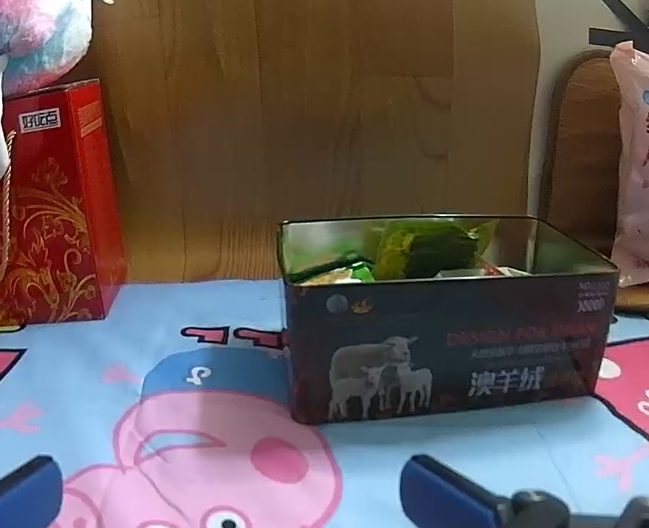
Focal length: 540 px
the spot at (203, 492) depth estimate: 9.7 inches
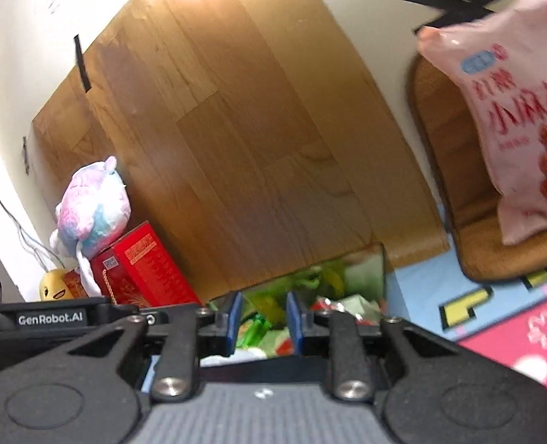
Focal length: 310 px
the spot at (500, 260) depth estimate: 9.6 inches
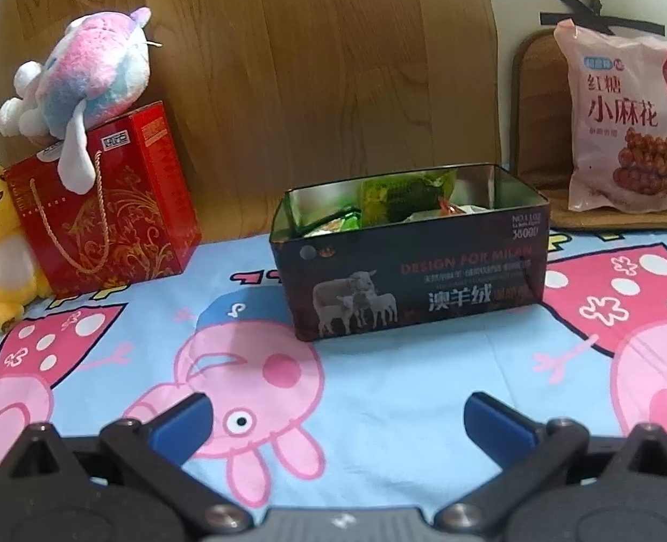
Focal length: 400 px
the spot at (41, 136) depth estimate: 14.3 inches
